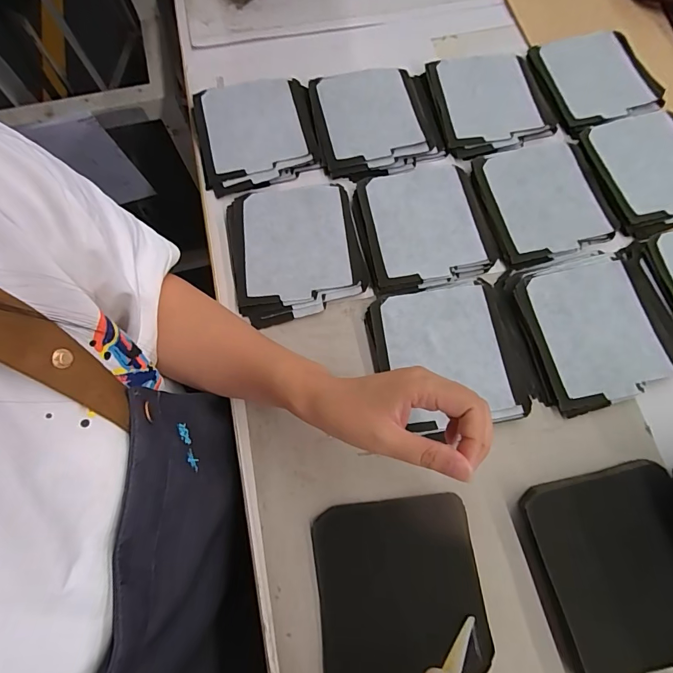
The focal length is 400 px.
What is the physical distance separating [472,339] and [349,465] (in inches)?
6.60

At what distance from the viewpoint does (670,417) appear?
0.37 m

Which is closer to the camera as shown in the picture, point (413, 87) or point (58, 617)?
point (58, 617)

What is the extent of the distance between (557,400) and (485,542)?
5.71 inches

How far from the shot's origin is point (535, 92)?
0.49 metres

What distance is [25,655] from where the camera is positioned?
197 millimetres

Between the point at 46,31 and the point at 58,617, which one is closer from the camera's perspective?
the point at 58,617

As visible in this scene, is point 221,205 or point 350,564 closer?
point 350,564

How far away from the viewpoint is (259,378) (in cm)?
32.6

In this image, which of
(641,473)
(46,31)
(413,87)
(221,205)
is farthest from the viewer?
(46,31)

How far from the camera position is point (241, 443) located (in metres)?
0.37

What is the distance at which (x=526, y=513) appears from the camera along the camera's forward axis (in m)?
0.34

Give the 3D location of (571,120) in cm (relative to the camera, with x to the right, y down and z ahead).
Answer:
(28.3, -26.0, 47.7)

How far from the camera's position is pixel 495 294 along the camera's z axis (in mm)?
415

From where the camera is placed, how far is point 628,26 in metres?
0.55

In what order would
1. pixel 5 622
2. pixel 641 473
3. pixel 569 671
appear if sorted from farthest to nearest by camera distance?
pixel 641 473, pixel 569 671, pixel 5 622

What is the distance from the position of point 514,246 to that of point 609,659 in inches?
14.20

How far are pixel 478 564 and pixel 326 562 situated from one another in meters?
0.13

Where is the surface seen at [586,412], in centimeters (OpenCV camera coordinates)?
(23.4, 7.1, 37.2)

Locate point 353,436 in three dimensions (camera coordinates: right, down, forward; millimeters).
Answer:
(12, 69, 281)

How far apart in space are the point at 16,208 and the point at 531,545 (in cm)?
42.4

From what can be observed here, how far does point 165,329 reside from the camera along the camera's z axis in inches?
13.79

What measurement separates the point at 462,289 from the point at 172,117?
1.932 ft
